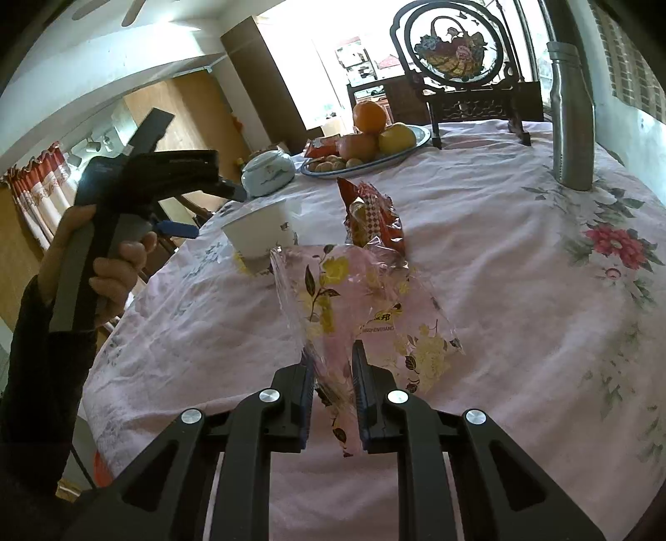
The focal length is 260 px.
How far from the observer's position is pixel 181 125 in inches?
61.35

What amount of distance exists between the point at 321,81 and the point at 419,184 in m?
3.000

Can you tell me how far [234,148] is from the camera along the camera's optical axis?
2.148 metres

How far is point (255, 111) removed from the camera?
1988mm

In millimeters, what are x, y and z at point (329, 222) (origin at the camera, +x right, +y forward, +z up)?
(-8, 347, 83)

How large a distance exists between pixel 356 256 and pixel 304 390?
0.291ft

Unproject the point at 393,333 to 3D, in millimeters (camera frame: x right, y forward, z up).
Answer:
(32, 136, -27)

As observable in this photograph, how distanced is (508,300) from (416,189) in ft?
0.729

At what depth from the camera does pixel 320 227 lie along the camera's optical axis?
34.7cm

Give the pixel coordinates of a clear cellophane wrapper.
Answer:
[362,308]

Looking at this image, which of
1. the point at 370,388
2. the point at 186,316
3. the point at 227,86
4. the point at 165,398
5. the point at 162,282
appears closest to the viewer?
the point at 370,388

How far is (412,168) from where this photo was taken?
39.1cm

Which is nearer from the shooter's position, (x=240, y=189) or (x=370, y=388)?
(x=370, y=388)

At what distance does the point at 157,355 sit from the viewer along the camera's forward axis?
0.269 meters

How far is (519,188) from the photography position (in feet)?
0.825

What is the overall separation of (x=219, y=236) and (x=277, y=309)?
12.10 inches

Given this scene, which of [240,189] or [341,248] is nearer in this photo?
[341,248]

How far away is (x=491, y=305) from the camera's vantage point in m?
0.167
